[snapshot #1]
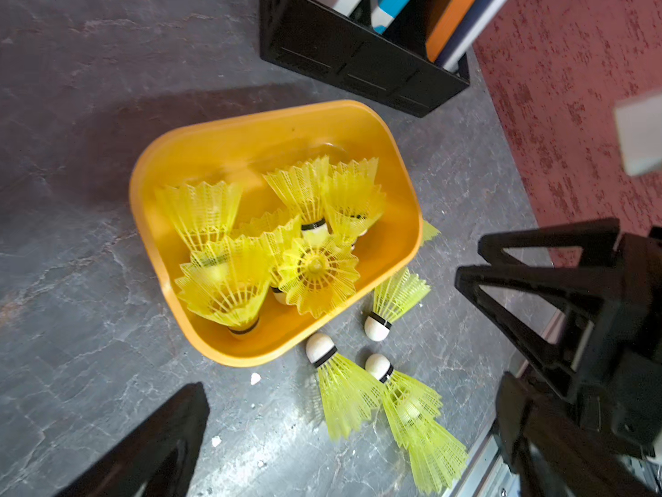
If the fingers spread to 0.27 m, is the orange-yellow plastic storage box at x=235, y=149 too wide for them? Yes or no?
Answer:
No.
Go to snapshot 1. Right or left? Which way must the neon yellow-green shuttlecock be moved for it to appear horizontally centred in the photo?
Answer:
Right.
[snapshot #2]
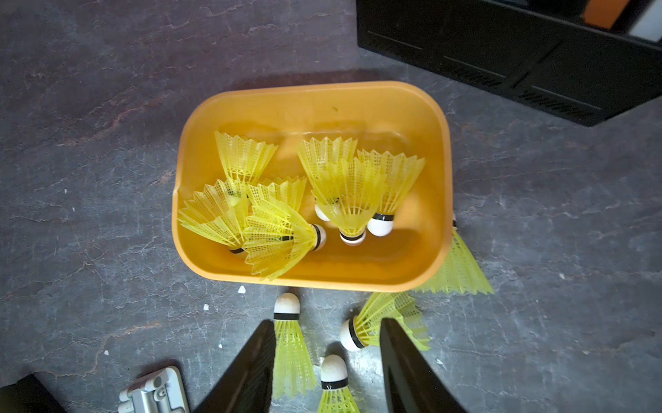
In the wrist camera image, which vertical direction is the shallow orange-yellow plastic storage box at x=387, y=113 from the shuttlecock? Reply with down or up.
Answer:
Up.
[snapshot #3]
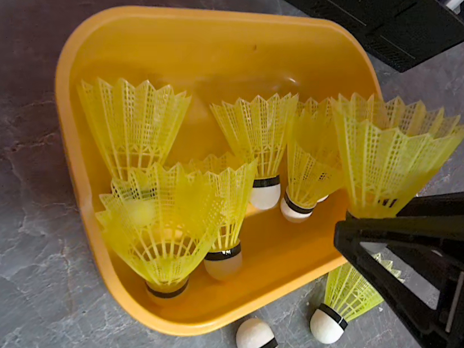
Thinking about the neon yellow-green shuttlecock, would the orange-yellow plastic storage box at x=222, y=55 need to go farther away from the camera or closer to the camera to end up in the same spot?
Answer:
Closer.
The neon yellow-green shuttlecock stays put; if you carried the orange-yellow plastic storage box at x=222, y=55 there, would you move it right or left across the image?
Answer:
Right.
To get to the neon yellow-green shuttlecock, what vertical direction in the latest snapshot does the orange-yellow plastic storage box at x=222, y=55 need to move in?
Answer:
Down.
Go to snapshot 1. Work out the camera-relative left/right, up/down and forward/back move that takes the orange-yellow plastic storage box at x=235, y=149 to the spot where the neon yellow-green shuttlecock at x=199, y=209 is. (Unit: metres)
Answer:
Left: 0.008 m / down: 0.051 m / back: 0.046 m.
